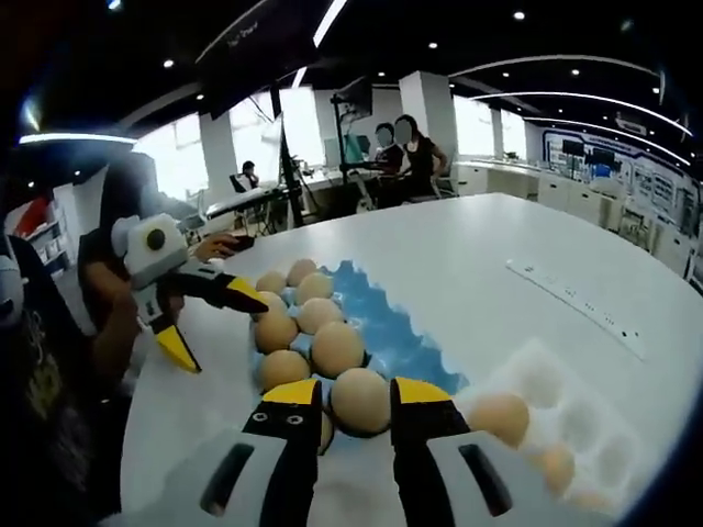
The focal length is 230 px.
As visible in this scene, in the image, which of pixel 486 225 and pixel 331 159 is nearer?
pixel 486 225

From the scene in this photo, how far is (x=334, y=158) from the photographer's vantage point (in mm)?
3913

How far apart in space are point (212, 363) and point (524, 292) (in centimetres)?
40.8

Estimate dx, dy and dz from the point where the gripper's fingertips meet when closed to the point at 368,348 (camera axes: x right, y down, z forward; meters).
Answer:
(-0.001, 0.008, 0.058)

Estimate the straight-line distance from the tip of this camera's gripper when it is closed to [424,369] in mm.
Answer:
59

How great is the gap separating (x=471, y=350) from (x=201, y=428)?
0.268m

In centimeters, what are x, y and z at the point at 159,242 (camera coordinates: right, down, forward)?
(-20.0, -3.1, 17.1)

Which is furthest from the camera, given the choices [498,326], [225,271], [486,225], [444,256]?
[486,225]

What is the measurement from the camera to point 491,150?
4.632m

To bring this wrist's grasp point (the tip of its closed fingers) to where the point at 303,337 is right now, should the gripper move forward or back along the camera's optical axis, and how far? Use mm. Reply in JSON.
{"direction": "forward", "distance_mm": 62}

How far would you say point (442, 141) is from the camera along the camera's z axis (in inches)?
138.30

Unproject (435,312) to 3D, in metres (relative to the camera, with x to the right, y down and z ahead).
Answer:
(0.093, 0.047, 0.257)

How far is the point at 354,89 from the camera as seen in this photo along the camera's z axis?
1359 mm

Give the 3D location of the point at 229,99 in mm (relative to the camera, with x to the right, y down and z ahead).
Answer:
(-495, -675, 610)

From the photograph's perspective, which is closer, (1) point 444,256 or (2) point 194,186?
(1) point 444,256

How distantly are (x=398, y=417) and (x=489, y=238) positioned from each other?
0.460 m

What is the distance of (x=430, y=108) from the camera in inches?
124.59

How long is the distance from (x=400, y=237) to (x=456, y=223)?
172mm

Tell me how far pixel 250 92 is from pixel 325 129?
155.34 inches

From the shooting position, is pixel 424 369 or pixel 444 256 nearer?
pixel 424 369

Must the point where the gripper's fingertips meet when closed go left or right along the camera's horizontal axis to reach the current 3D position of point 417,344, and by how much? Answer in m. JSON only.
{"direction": "right", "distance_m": 0.041}

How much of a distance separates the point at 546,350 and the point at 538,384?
0.039 m

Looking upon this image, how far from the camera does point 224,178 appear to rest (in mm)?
3711

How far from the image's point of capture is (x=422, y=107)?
316.6cm

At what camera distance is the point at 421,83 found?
2.914 metres

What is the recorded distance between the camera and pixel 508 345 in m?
0.191

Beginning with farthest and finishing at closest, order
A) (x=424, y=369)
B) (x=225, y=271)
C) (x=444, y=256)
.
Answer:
(x=225, y=271), (x=444, y=256), (x=424, y=369)
